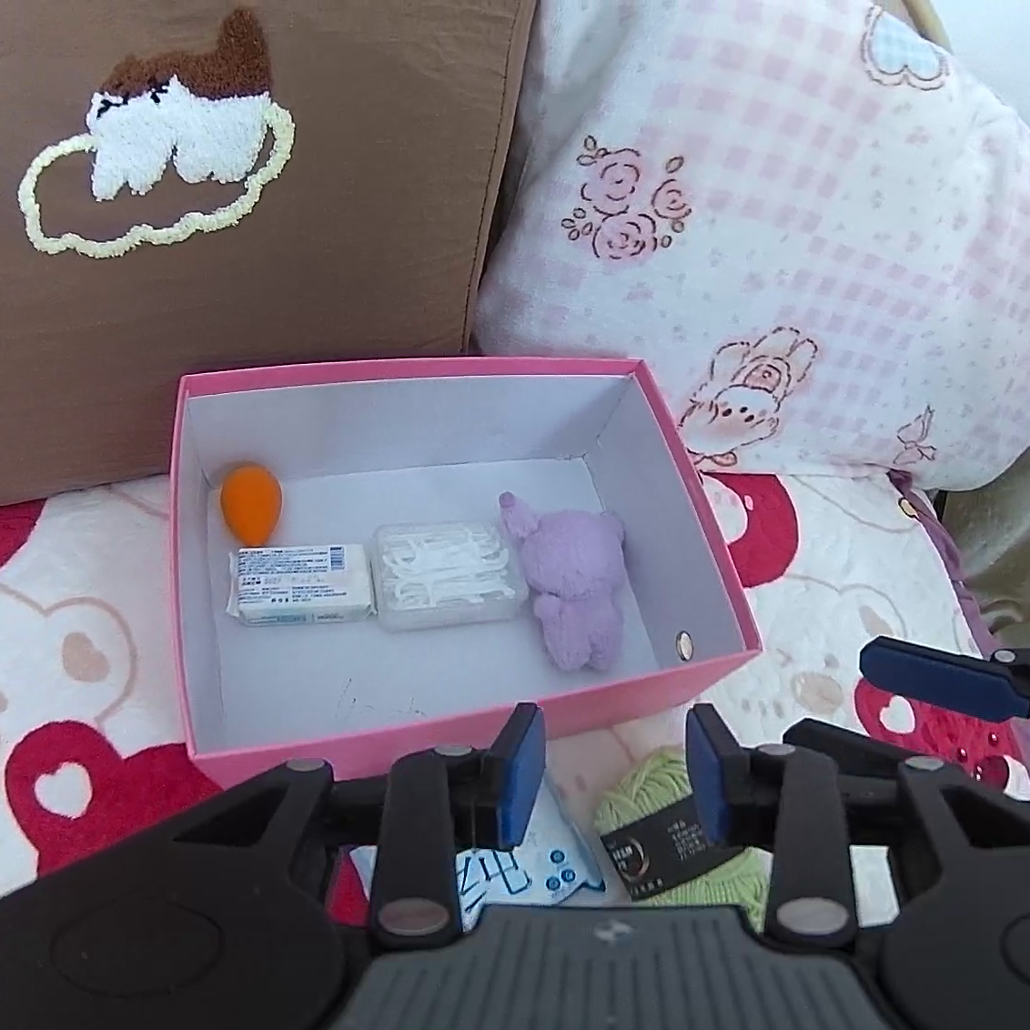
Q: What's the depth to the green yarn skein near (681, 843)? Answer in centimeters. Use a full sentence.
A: The camera is separated from the green yarn skein near (681, 843) by 33.2 centimeters.
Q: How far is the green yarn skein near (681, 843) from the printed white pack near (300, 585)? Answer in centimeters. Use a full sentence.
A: The green yarn skein near (681, 843) and the printed white pack near (300, 585) are 25.5 centimeters apart.
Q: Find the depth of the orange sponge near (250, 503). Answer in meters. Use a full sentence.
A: The orange sponge near (250, 503) lies at roughly 0.366 meters from the camera.
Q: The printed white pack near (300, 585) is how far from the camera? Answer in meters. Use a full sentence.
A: In this image, the depth of the printed white pack near (300, 585) is roughly 0.365 meters.
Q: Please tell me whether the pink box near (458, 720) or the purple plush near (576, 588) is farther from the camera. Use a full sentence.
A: Out of the pink box near (458, 720) and the purple plush near (576, 588), the one further from the camera is the purple plush.
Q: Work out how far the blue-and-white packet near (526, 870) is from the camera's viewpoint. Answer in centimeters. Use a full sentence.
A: Along the camera's viewing axis, the blue-and-white packet near (526, 870) is 34.2 centimeters out.
